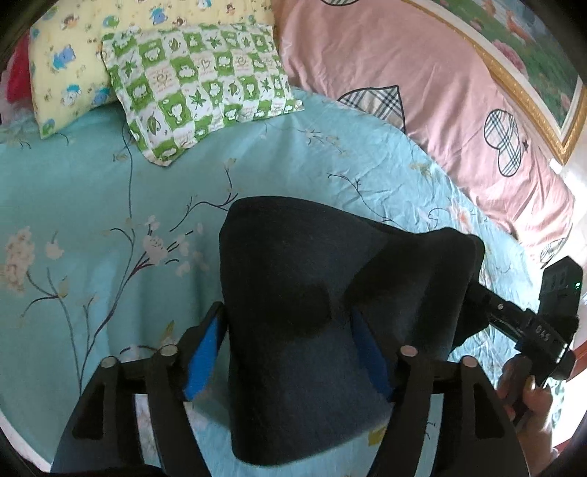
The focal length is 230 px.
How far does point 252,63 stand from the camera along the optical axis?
0.930ft

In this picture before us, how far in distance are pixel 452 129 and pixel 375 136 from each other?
216mm

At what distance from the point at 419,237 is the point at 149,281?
0.733 ft

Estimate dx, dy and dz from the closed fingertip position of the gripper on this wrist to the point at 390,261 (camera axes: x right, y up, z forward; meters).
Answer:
(0.075, 0.024, 0.023)

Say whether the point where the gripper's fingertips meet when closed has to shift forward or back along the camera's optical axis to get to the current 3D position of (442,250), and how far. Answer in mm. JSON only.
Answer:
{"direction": "forward", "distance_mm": 28}

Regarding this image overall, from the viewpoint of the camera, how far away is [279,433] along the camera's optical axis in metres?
0.078

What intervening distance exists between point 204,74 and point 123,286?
0.951 ft

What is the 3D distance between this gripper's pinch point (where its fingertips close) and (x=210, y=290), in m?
0.067

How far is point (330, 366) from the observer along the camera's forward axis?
103mm

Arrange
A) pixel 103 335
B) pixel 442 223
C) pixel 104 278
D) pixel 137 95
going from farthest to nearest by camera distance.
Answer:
pixel 442 223 > pixel 137 95 > pixel 104 278 > pixel 103 335

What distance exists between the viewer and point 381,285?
140mm

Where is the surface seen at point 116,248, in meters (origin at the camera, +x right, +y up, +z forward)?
(-0.143, -0.001, 0.149)

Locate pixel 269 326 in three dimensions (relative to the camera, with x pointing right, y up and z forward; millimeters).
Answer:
(-9, -37, 102)

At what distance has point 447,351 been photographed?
0.128m

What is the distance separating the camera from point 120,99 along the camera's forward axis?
18.6 cm

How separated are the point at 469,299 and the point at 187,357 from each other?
0.726ft

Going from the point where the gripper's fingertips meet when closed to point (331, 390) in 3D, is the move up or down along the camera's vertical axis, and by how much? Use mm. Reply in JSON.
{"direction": "down", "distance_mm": 38}

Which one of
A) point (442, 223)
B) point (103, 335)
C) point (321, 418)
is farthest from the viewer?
point (442, 223)

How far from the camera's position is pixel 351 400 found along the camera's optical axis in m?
0.099

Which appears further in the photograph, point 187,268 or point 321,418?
point 187,268

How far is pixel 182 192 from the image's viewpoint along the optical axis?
0.683 ft

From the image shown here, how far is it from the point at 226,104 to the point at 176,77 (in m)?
0.097

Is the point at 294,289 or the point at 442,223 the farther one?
the point at 442,223

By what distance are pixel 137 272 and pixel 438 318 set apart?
22.7 cm

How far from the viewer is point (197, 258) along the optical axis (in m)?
0.172

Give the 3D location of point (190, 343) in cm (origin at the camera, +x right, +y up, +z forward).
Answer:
(-3.9, -3.8, 7.8)

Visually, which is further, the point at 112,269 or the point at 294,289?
the point at 112,269
